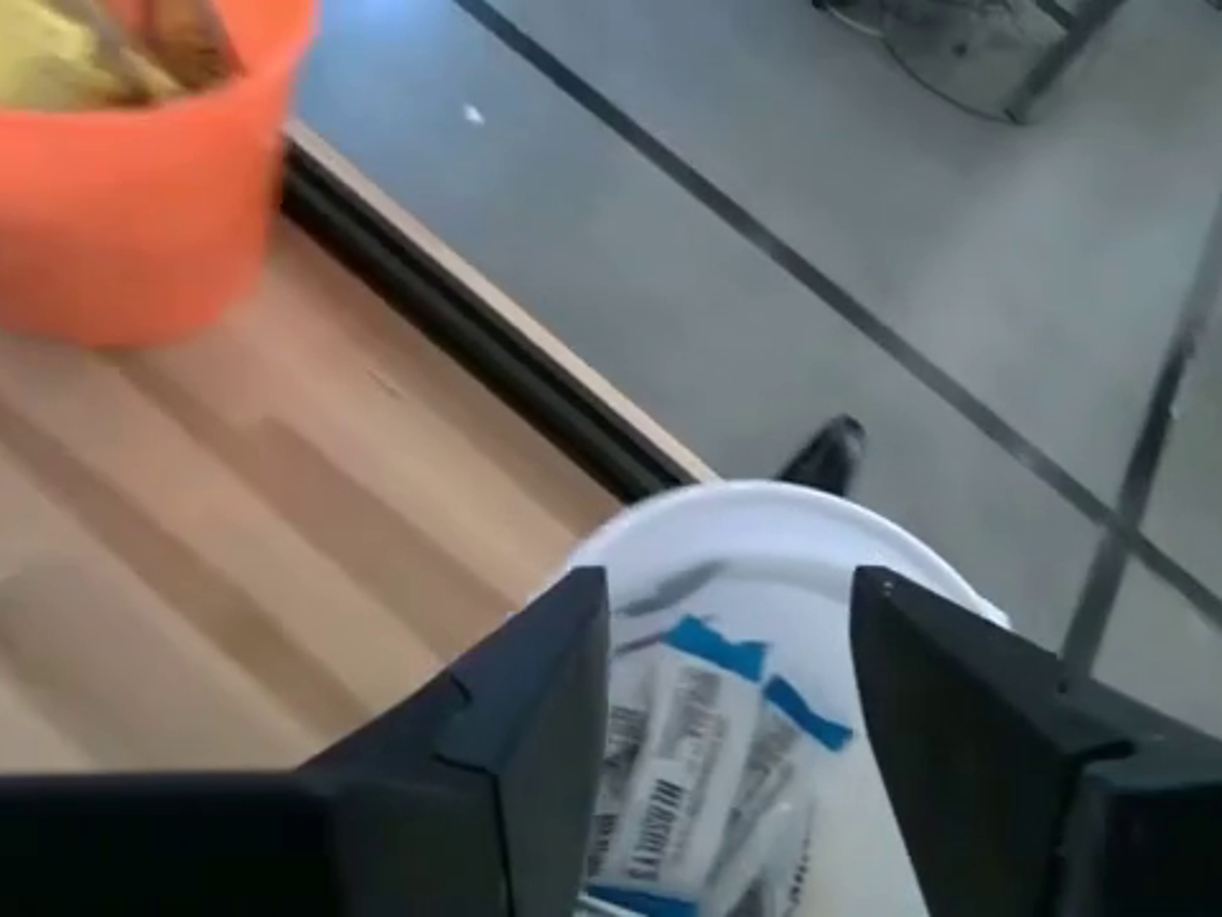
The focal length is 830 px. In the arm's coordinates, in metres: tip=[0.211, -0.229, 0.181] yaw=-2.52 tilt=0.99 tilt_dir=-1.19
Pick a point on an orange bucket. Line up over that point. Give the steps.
Orange bucket: pixel (85, 217)
Going straight down, the gripper lands at: (494, 837)
Error right in the picture ~ -0.149 m
Error up in the picture ~ 0.142 m
Picture right, in the arm's axes = (cos(yaw), sin(yaw)) = (cos(-2.52), sin(-2.52)) = (-0.813, -0.582)
Picture up, in the arm's axes = (-sin(yaw), cos(yaw)) = (0.582, -0.813)
Move = error right * picture right + error up * picture up = -0.149 * (-0.813, -0.582) + 0.142 * (0.582, -0.813) = (0.204, -0.029) m
New position = tip + move = (0.211, -0.229) + (0.204, -0.029) = (0.415, -0.258) m
Length of the move = sqrt(0.204**2 + (-0.029)**2) = 0.206 m
Lined up already (within 0.02 m)? 0.206 >= 0.02, so no
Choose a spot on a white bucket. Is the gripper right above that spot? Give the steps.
White bucket: pixel (787, 536)
Going straight down, the gripper lands at: (494, 837)
Error right in the picture ~ 0.056 m
Error up in the picture ~ 0.064 m
Picture right, in the arm's axes = (cos(yaw), sin(yaw)) = (cos(-2.52), sin(-2.52)) = (-0.813, -0.582)
Picture up, in the arm's axes = (-sin(yaw), cos(yaw)) = (0.582, -0.813)
Move = error right * picture right + error up * picture up = 0.056 * (-0.813, -0.582) + 0.064 * (0.582, -0.813) = (-0.008, -0.085) m
New position = tip + move = (0.211, -0.229) + (-0.008, -0.085) = (0.203, -0.314) m
Length of the move = sqrt((-0.008)**2 + (-0.085)**2) = 0.085 m
Lined up (within 0.02 m)? 0.085 >= 0.02, so no
